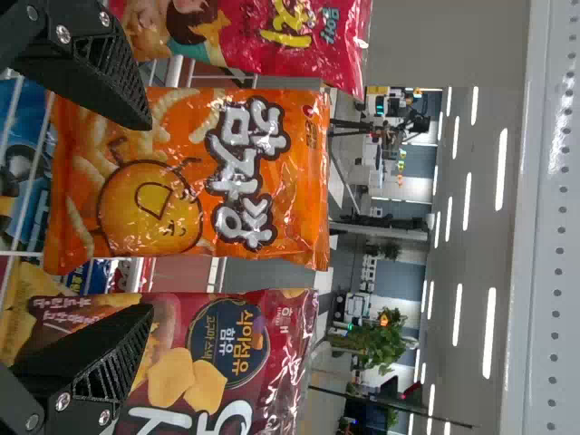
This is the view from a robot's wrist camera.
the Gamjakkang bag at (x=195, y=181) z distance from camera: 27 centimeters
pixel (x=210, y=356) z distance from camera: 27 centimeters
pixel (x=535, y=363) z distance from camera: 26 centimeters
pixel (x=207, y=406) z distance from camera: 26 centimeters
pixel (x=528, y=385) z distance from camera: 26 centimeters
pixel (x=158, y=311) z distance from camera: 26 centimeters
